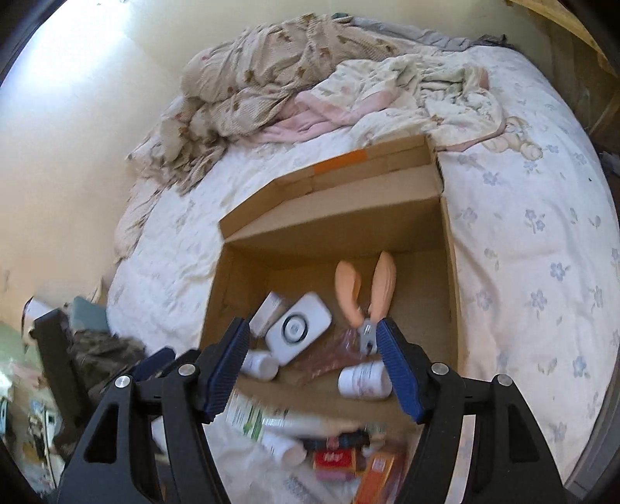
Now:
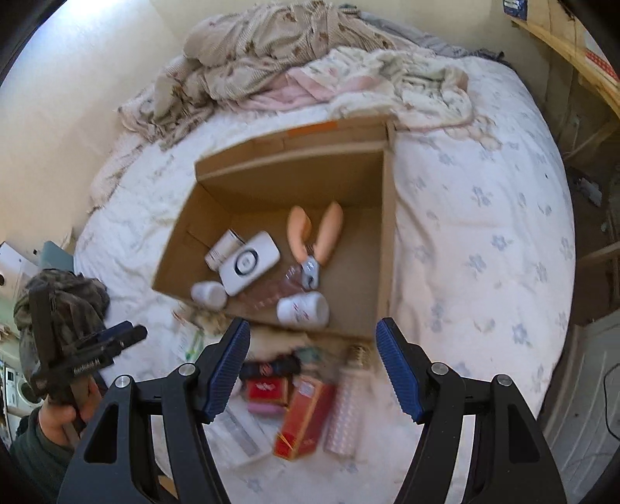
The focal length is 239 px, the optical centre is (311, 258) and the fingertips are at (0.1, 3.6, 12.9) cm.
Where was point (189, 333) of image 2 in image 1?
[244, 406]
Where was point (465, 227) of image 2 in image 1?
[524, 260]
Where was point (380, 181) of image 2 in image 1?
[440, 225]
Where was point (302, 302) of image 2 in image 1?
[365, 376]
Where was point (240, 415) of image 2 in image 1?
[306, 481]
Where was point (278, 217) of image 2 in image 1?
[322, 272]
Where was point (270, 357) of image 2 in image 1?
[336, 431]
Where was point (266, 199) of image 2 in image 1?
[306, 255]
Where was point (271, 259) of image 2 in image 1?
[322, 324]
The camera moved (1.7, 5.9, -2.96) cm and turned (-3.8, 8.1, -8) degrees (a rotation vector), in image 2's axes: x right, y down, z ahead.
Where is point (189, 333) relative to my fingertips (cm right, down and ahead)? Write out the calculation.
Same point in image 1: (244, 406)
Lens distortion: too large to triangulate
Depth by eye ≈ 29.6 cm
Right of the camera ≈ -17.3 cm
Down from the camera ≈ 10.6 cm
From the fingertips = (right, down, depth) - fingertips = (-17.3, 10.6, 29.6) - (0.1, 3.6, 12.9) = (-17.4, 7.0, 16.7) cm
Between the fingers? no
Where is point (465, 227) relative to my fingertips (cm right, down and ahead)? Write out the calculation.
Same point in image 1: (524, 260)
Lens distortion: too large to triangulate
Depth by eye ≈ 25.1 cm
Right of the camera ≈ 19.2 cm
Down from the camera ≈ -3.9 cm
From the fingertips = (right, down, depth) - fingertips = (19.2, -3.9, 25.1) - (0.1, 3.6, 12.9) = (19.1, -7.5, 12.2) cm
Between the fingers? no
